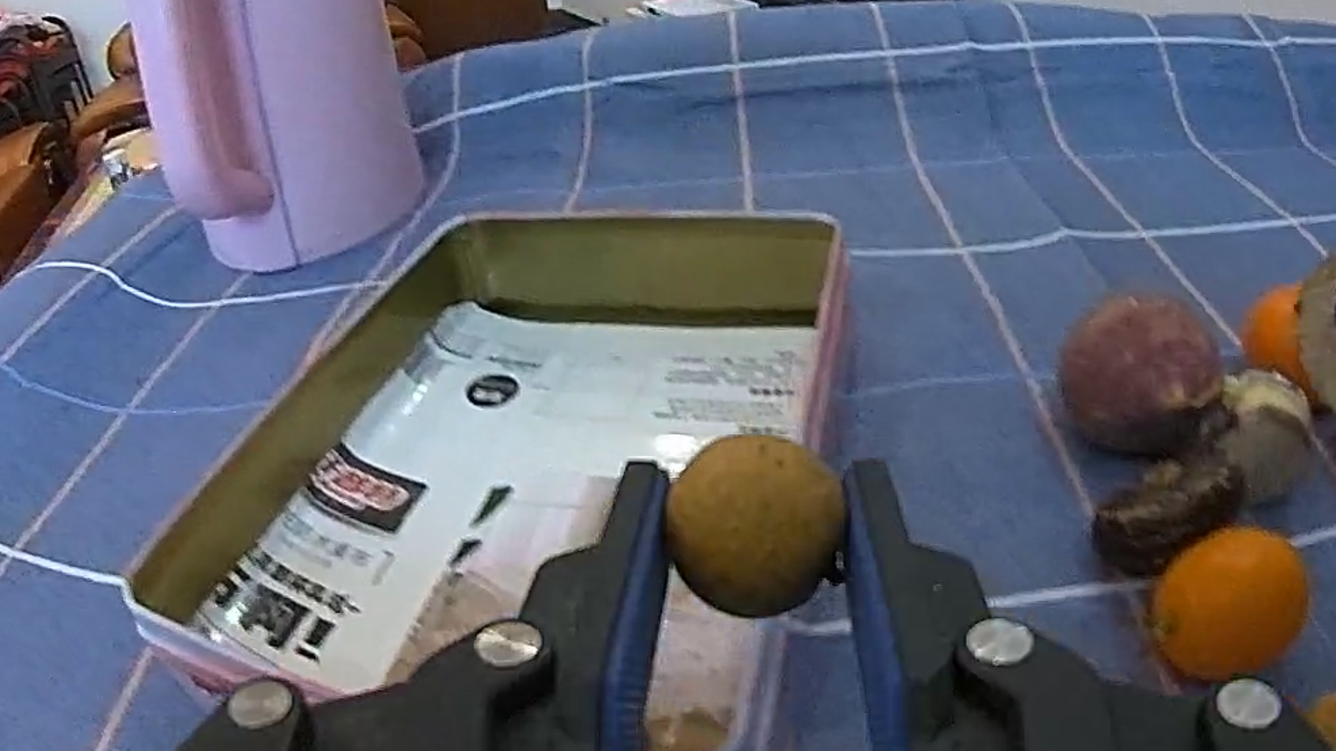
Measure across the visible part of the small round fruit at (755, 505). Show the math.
True size ≈ 2.5 cm
Endpoints: (755, 433), (755, 619)
Size in pixels = 619 − 433 = 186 px
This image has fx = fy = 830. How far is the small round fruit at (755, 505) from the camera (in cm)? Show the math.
Distance = focal length × true size ÷ size in pixels = 830 × 2.5 ÷ 186 = 11.2 cm
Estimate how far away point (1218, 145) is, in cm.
43.2
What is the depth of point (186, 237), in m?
0.40
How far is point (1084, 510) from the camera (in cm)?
21.1
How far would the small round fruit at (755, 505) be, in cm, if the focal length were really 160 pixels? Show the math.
Distance = focal length × true size ÷ size in pixels = 160 × 2.5 ÷ 186 = 2.2 cm
